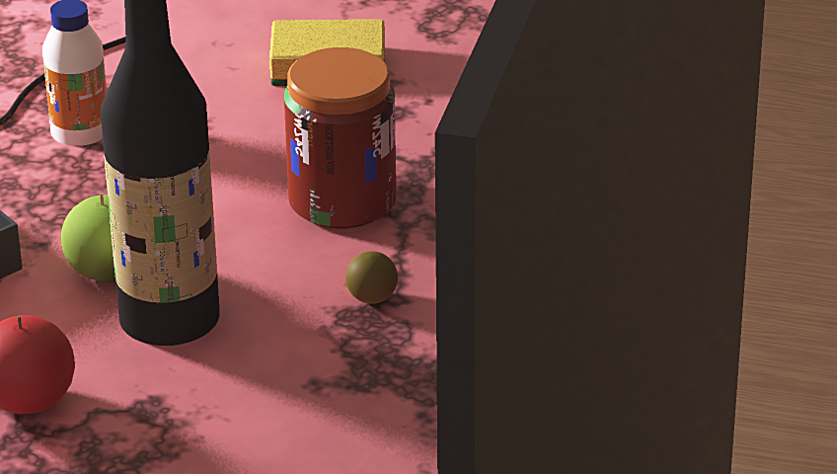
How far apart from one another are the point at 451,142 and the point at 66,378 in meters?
0.72

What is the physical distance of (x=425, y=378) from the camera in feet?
6.63

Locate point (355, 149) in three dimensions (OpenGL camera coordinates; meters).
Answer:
(-0.048, 0.067, -2.130)

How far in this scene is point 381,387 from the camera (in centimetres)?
201.2

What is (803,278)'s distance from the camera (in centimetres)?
371.9

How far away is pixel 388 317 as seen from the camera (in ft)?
6.83

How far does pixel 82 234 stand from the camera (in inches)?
82.11

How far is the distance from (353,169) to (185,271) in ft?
0.61

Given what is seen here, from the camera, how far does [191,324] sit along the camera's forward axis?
205.1 cm

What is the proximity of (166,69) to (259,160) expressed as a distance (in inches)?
12.73

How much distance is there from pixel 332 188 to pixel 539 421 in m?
0.56

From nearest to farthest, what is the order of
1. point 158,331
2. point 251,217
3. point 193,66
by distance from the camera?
1. point 158,331
2. point 251,217
3. point 193,66

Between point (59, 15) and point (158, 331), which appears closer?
point (158, 331)

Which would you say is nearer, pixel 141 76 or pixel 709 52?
pixel 141 76

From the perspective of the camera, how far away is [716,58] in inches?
88.83

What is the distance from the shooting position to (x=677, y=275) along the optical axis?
2.20m

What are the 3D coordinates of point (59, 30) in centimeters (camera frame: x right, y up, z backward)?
(-28.9, 16.7, -222.7)

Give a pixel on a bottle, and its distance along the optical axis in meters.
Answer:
[74,75], 2.239 meters
